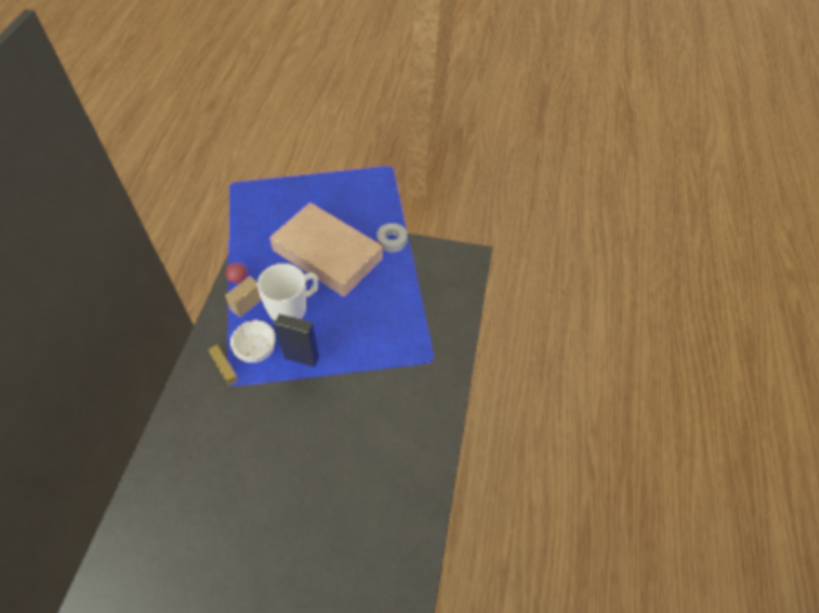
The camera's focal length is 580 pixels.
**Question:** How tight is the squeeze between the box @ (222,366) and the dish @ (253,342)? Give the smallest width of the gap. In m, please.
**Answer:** about 0.020 metres

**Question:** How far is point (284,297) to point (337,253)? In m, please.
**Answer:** about 0.138 metres

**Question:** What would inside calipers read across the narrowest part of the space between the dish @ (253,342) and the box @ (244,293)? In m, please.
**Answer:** about 0.039 metres

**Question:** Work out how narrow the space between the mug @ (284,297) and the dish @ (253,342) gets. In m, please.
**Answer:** about 0.023 metres

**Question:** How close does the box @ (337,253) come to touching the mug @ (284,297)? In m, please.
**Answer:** about 0.026 metres

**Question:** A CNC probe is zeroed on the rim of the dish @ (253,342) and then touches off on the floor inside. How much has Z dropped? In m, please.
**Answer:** about 0.028 metres

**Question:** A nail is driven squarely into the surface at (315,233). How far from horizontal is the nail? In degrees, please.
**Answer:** about 90 degrees

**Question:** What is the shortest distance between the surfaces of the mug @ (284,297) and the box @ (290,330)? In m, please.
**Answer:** about 0.047 metres

